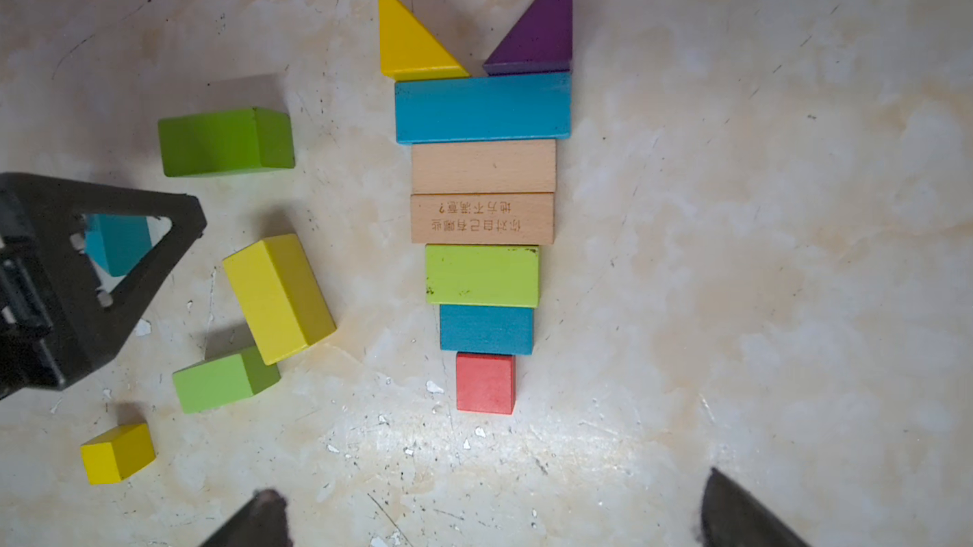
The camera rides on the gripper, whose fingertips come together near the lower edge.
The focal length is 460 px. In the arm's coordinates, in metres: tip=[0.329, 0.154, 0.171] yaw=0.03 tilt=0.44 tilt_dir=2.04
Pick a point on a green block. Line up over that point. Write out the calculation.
Green block: at (481, 276)
Spot straight below the gripper: (555, 329)
Gap right in the image ≈ -0.037 m
Gap up in the image ≈ 0.028 m
Image right, in the arm's axes = (cos(yaw), sin(yaw)) = (cos(0.03), sin(0.03)) = (1.000, 0.030)
Image up, in the arm's axes = (-sin(yaw), cos(yaw)) = (-0.030, 1.000)
Move = gap right × image right + gap up × image up = -0.037 × (1.000, 0.030) + 0.028 × (-0.030, 1.000) = (-0.038, 0.027) m
Goal = tip + move = (0.329, 0.154) + (-0.038, 0.027) = (0.291, 0.181) m
Distance to move = √((-0.038)² + 0.027²) = 0.047 m
Lined up before the move (within 0.02 m)? 0.047 ≥ 0.02, so no
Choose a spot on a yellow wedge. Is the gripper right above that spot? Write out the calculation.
Yellow wedge: at (413, 42)
Spot straight below the gripper: (555, 329)
Gap right in the image ≈ -0.066 m
Gap up in the image ≈ 0.134 m
Image right, in the arm's axes = (cos(yaw), sin(yaw)) = (cos(0.03), sin(0.03)) = (1.000, 0.030)
Image up, in the arm's axes = (-sin(yaw), cos(yaw)) = (-0.030, 1.000)
Move = gap right × image right + gap up × image up = -0.066 × (1.000, 0.030) + 0.134 × (-0.030, 1.000) = (-0.070, 0.132) m
Goal = tip + move = (0.329, 0.154) + (-0.070, 0.132) = (0.259, 0.286) m
Distance to move = √((-0.070)² + 0.132²) = 0.149 m
Lined up (within 0.02 m)? 0.149 ≥ 0.02, so no
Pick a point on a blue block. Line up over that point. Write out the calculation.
Blue block: at (486, 329)
Spot straight below the gripper: (555, 329)
Gap right in the image ≈ -0.035 m
Gap up in the image ≈ 0.002 m
Image right, in the arm's axes = (cos(yaw), sin(yaw)) = (cos(0.03), sin(0.03)) = (1.000, 0.030)
Image up, in the arm's axes = (-sin(yaw), cos(yaw)) = (-0.030, 1.000)
Move = gap right × image right + gap up × image up = -0.035 × (1.000, 0.030) + 0.002 × (-0.030, 1.000) = (-0.035, 0.001) m
Goal = tip + move = (0.329, 0.154) + (-0.035, 0.001) = (0.294, 0.155) m
Distance to move = √((-0.035)² + 0.001²) = 0.035 m
Lined up before the move (within 0.02 m)? 0.035 ≥ 0.02, so no
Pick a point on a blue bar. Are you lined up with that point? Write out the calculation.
Blue bar: at (485, 107)
Spot straight below the gripper: (555, 329)
Gap right in the image ≈ -0.035 m
Gap up in the image ≈ 0.108 m
Image right, in the arm's axes = (cos(yaw), sin(yaw)) = (cos(0.03), sin(0.03)) = (1.000, 0.030)
Image up, in the arm's axes = (-sin(yaw), cos(yaw)) = (-0.030, 1.000)
Move = gap right × image right + gap up × image up = -0.035 × (1.000, 0.030) + 0.108 × (-0.030, 1.000) = (-0.038, 0.107) m
Goal = tip + move = (0.329, 0.154) + (-0.038, 0.107) = (0.291, 0.261) m
Distance to move = √((-0.038)² + 0.107²) = 0.114 m
Lined up (within 0.02 m)? 0.114 ≥ 0.02, so no
